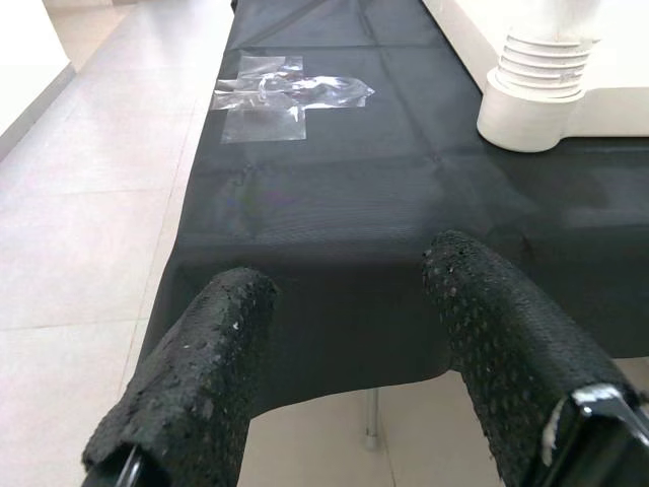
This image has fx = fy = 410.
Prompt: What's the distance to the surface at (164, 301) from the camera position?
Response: 21.9 centimeters

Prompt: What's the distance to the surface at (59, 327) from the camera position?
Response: 97.4 centimeters

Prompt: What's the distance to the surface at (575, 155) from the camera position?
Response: 27.4 centimeters

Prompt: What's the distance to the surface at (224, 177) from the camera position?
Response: 25.6 centimeters

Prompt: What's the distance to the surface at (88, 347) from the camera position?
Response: 94.0 centimeters

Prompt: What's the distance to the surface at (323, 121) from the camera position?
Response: 30.8 centimeters

